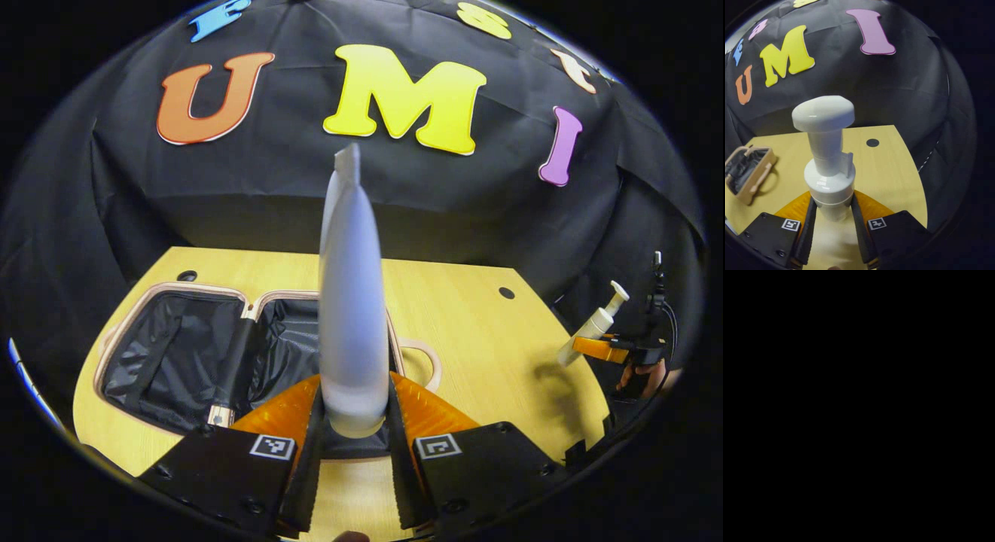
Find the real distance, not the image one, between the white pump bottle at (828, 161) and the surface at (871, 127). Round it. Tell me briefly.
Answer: Around 0.60 m.
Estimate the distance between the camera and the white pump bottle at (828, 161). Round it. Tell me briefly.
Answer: Close to 0.08 m.
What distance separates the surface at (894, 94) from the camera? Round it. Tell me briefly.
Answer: It's about 0.60 m away.
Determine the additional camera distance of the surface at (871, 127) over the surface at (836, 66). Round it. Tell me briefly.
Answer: Roughly 0.17 m farther from the camera.
